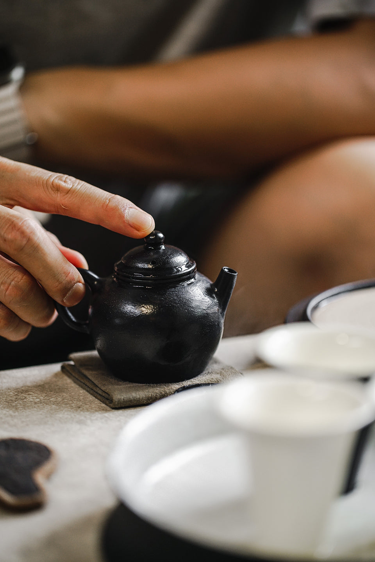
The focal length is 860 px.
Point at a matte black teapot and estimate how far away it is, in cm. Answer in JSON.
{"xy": [156, 314], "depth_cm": 43.7}
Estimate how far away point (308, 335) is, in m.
0.346
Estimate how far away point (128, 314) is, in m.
0.441
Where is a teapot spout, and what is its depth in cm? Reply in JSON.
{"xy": [225, 287], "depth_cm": 46.9}
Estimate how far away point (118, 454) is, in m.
0.343
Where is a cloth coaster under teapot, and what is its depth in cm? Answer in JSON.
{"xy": [129, 391], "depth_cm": 44.7}
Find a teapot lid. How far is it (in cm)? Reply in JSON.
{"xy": [154, 263], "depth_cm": 44.5}
